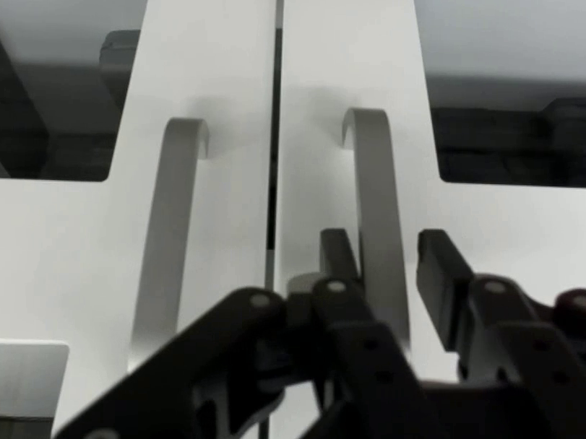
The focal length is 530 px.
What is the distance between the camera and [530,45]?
0.41 m

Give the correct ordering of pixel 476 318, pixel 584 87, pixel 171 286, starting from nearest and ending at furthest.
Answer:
pixel 476 318, pixel 171 286, pixel 584 87

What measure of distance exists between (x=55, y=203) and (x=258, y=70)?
10.4 centimetres

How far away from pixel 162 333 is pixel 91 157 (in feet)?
1.28

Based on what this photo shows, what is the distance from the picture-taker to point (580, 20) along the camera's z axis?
0.39 m

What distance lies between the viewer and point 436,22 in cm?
39.2

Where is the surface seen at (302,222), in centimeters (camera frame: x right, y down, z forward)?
(0.3, 0.1, 19.9)

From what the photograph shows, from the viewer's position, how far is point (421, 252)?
171mm

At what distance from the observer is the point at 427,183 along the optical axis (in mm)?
208

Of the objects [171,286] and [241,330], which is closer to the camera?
[241,330]

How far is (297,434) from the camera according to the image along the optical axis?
16.5 centimetres

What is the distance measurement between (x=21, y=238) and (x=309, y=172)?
0.11m

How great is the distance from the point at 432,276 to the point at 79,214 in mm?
131

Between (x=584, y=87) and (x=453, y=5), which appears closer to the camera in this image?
(x=453, y=5)

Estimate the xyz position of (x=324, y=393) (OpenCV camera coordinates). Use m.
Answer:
(0.006, 0.036, 0.109)

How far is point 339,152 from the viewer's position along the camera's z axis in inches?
8.44

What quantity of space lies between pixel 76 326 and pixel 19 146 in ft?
1.16

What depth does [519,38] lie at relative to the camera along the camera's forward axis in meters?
0.41

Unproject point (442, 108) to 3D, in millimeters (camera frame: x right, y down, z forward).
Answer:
(133, -99, 470)

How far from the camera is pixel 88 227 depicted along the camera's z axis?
199 millimetres

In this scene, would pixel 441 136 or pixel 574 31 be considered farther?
pixel 441 136

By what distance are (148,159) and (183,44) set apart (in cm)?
6.6

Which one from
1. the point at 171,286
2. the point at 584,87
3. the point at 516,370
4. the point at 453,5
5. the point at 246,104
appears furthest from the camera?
the point at 584,87
